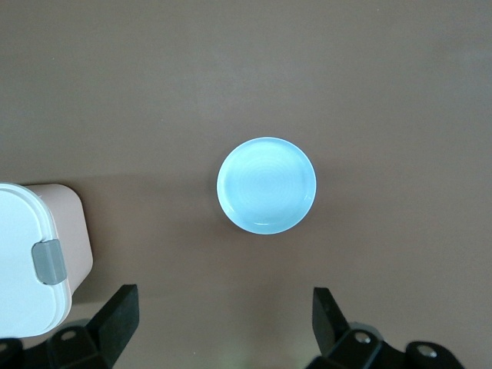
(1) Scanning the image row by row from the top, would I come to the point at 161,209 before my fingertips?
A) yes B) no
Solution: A) yes
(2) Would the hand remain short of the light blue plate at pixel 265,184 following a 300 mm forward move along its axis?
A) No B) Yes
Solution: B) Yes
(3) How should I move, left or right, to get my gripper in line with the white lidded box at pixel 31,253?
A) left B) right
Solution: A) left
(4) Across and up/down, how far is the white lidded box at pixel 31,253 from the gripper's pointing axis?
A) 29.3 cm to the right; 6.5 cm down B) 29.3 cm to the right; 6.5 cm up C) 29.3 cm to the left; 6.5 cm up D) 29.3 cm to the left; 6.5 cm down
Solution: D) 29.3 cm to the left; 6.5 cm down
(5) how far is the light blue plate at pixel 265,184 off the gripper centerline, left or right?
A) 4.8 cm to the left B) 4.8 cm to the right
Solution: B) 4.8 cm to the right
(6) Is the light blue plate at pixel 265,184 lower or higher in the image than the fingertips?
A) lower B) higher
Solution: B) higher
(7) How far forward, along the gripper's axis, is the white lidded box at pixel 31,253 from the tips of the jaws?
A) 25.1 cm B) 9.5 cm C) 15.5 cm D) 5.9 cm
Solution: A) 25.1 cm
